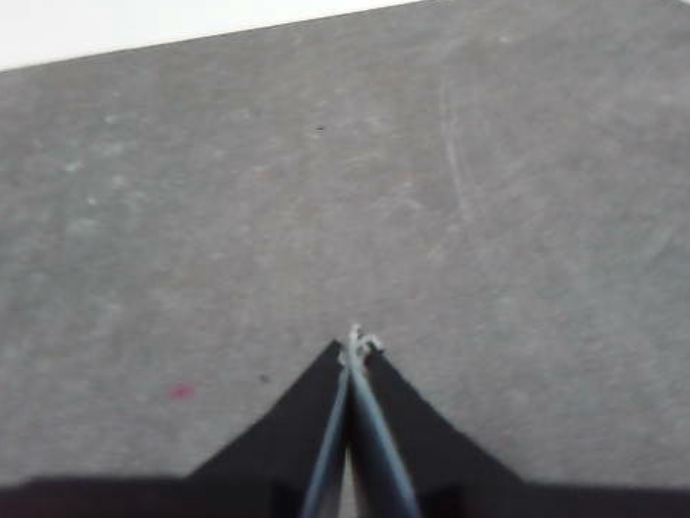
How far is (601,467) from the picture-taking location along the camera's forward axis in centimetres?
24.2

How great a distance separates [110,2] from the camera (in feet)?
2.27

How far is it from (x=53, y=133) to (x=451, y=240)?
0.37 m

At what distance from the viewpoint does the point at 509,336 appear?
11.77 inches

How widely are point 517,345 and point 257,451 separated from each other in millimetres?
226

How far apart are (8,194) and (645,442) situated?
43.3 cm

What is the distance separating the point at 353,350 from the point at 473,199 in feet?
0.93

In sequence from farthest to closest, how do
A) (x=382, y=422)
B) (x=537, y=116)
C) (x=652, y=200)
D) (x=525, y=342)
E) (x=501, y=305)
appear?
(x=537, y=116)
(x=652, y=200)
(x=501, y=305)
(x=525, y=342)
(x=382, y=422)

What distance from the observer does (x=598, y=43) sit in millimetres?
571

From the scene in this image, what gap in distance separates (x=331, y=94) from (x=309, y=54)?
10.9 centimetres

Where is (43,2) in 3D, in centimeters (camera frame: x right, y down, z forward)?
(-31.4, -26.8, 68.2)

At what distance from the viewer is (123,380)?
1.013 feet

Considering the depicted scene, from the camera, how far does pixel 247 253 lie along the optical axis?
37.8 cm

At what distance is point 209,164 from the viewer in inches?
18.66

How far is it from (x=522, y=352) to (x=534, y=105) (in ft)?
0.85

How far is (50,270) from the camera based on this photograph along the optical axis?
1.275ft

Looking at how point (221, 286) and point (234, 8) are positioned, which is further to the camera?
point (234, 8)

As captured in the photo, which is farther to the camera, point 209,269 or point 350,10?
point 350,10

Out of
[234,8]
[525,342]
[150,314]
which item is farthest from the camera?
[234,8]

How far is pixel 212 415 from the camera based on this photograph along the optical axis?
0.935 ft

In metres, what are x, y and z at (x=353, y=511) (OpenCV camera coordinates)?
(0.003, 0.090, 0.239)

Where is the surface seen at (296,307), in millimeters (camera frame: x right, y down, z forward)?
(-24, 24, 334)

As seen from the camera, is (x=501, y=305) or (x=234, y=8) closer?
(x=501, y=305)
